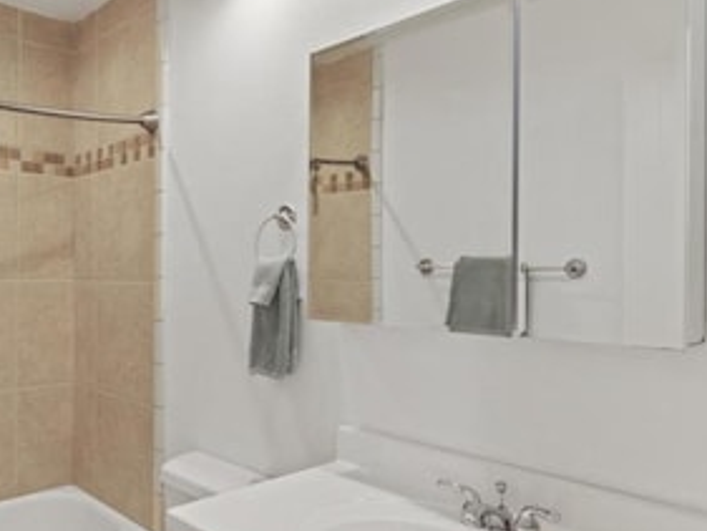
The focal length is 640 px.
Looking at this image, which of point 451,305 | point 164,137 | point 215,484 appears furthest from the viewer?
point 164,137

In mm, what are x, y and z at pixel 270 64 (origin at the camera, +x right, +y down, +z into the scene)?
(-265, -595, 1862)

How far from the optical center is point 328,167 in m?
1.69

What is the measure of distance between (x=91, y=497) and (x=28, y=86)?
1778mm

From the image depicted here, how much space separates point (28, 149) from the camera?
2.48 meters

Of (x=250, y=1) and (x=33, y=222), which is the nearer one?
(x=250, y=1)

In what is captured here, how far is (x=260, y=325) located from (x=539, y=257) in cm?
80

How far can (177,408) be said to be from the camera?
2.18 m

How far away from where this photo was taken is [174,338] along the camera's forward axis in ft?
7.22

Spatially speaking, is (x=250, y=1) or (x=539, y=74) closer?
(x=539, y=74)

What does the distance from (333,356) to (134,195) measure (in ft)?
3.71

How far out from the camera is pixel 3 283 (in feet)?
7.86

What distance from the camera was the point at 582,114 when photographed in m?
1.29

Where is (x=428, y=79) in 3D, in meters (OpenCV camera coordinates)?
(0.15, -0.42, 1.50)

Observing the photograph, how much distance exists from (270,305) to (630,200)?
91cm

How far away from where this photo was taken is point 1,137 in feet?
7.82

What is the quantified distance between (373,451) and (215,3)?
1460 mm

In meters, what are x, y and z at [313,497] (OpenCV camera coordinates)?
(-0.11, 0.51, 1.43)

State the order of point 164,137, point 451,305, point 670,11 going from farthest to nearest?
point 164,137
point 451,305
point 670,11

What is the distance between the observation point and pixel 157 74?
2244 millimetres

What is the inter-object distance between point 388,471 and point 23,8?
2.34 metres

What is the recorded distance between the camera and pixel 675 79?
1.19 metres

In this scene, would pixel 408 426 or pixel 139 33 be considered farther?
pixel 139 33
